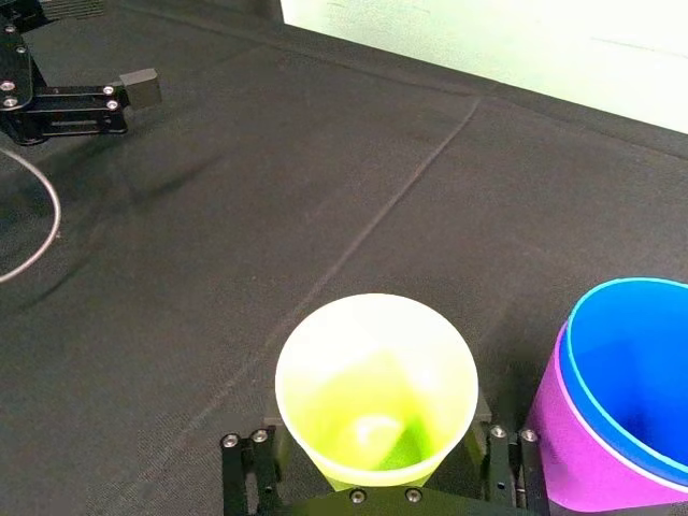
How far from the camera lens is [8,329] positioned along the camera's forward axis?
251 millimetres

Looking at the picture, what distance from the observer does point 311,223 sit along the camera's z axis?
0.975ft

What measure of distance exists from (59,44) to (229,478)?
23.33 inches

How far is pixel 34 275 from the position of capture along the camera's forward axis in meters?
0.278

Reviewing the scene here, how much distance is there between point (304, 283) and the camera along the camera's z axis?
0.264 metres

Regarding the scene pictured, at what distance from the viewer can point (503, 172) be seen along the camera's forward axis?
321 mm

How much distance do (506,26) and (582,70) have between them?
0.126 meters

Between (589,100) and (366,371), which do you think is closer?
(366,371)

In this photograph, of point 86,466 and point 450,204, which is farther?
point 450,204

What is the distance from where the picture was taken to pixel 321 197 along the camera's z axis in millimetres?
313

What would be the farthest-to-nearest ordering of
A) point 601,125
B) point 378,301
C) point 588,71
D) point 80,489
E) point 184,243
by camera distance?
point 588,71, point 601,125, point 184,243, point 80,489, point 378,301

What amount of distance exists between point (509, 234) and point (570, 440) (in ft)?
0.555

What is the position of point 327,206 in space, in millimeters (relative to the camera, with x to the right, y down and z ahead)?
(-15, -42, 307)

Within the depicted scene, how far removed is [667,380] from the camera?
0.525ft

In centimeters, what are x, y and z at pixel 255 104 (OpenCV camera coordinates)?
(-8.8, -15.2, 40.1)

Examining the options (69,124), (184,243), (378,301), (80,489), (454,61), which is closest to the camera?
(378,301)

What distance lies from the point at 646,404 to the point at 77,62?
0.600m

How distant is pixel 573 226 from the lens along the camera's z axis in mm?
283

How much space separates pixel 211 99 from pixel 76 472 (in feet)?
1.101

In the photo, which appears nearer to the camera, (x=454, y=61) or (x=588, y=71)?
(x=588, y=71)

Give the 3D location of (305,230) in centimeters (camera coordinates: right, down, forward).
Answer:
(-2.9, -2.4, 29.3)

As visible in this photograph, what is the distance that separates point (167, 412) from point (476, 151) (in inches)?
11.27

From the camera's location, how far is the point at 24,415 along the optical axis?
217 millimetres
